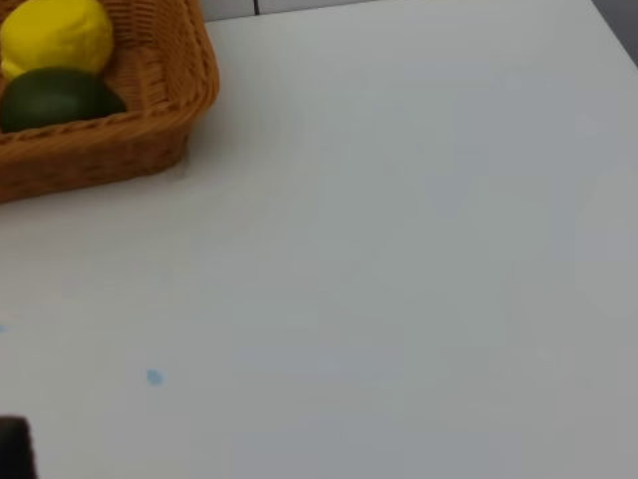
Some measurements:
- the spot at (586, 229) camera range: 0.480 metres
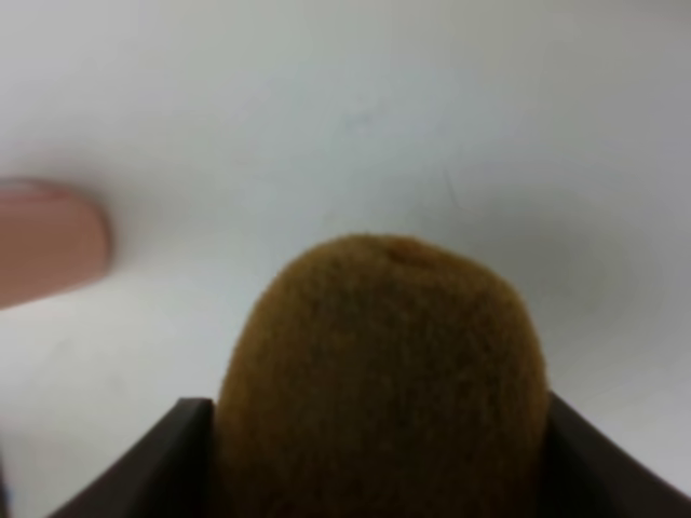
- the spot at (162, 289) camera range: 0.178 metres
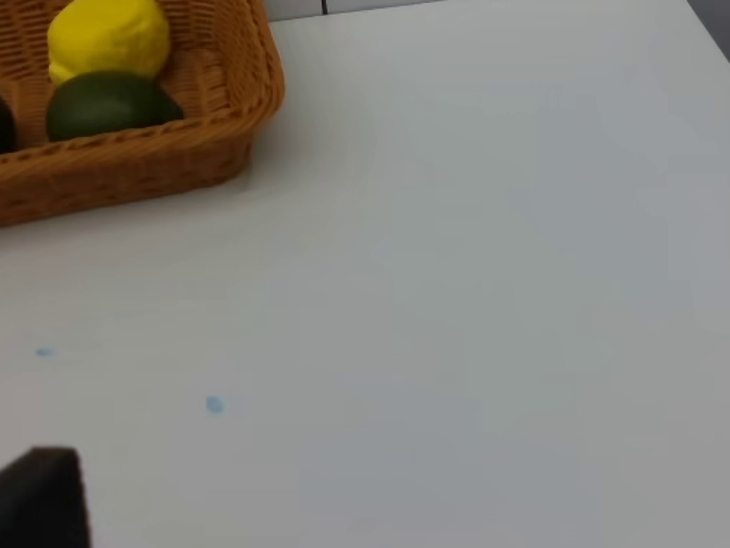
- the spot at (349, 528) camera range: 0.387 metres
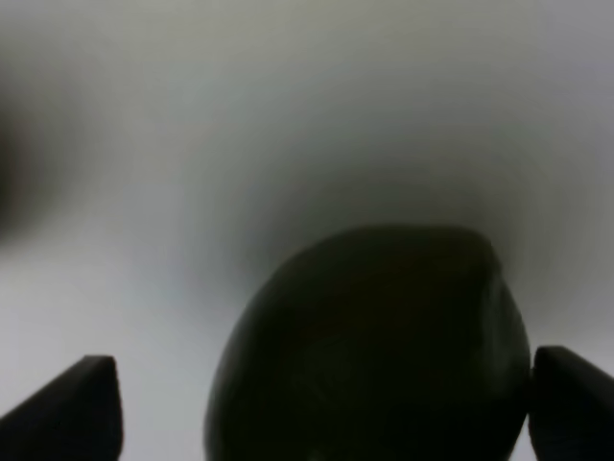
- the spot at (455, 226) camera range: 0.140 metres
